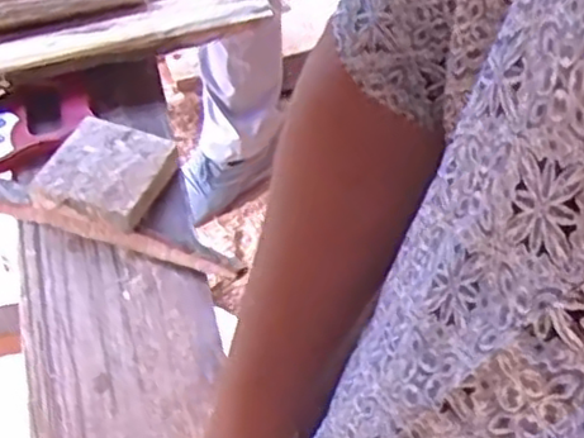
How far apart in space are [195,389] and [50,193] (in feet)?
0.710

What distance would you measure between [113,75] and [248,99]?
2.400 feet

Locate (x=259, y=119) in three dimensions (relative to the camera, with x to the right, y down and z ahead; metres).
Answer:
(-0.059, -0.178, 1.489)

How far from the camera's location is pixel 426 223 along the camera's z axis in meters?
0.308

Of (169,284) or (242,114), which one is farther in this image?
(242,114)

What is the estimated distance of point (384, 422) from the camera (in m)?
0.302

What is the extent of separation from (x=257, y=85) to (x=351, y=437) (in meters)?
1.236

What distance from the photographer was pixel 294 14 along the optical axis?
1.652 metres

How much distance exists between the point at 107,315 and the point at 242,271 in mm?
118

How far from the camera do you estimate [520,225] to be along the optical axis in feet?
0.788

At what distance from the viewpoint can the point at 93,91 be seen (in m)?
0.798

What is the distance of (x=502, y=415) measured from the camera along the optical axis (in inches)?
9.38

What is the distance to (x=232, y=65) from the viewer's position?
58.04 inches

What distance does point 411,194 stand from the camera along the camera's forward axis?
42.5 centimetres

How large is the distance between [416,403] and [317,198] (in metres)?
0.148

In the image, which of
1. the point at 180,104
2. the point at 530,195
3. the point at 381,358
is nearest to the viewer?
the point at 530,195

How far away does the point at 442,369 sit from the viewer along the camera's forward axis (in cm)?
27.7

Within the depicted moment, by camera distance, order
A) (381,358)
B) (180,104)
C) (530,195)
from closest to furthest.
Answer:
(530,195) → (381,358) → (180,104)

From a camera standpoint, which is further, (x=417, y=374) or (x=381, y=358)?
(x=381, y=358)

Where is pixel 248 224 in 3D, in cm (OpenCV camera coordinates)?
(-8.2, 1.1, 157.4)

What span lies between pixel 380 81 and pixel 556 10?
0.139m

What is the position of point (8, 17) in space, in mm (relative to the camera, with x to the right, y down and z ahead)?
(-278, -198, 817)

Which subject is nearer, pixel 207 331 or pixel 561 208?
pixel 561 208
